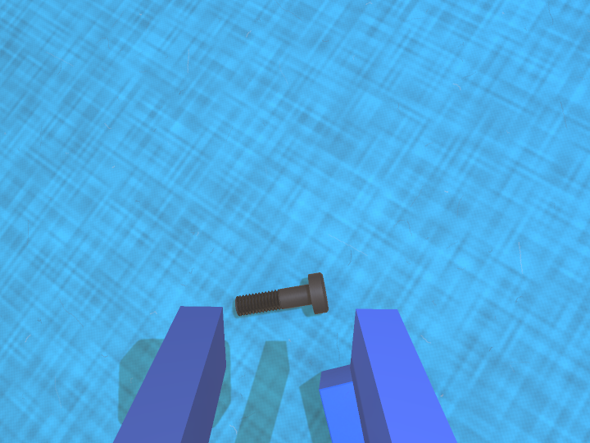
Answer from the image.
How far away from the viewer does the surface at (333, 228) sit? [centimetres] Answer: About 22.5 cm from the camera.
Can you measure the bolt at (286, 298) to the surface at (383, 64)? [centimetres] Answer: About 16.3 cm apart.
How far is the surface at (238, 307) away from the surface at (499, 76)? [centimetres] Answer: Best guess: 21.5 cm.
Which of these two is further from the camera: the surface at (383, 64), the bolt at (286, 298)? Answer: I'd go with the surface at (383, 64).
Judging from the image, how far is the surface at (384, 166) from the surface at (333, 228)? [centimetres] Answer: Just about 5.1 cm.
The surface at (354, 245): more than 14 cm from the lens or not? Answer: Yes
